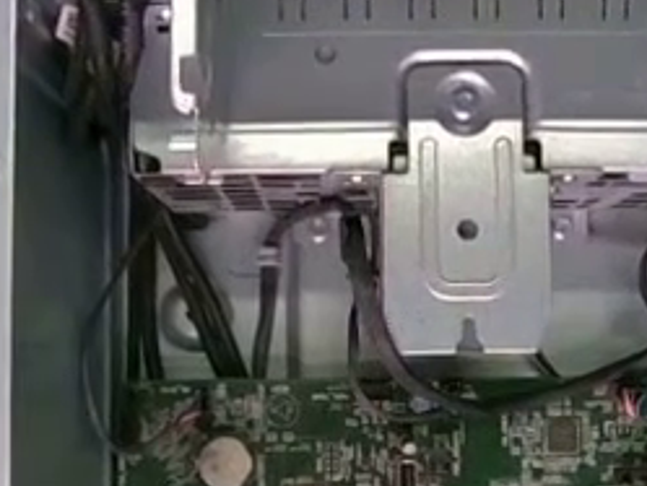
Prompt: Given a maximum jaw aperture of 89 mm, is the metal bracket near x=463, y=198 too wide to be grasped between the jaws?
1: Yes
2: No
Response: 2

Prompt: which way should the metal bracket move sideways to be horizontally centered in the image? choose one please.
1: left
2: right
Response: 1

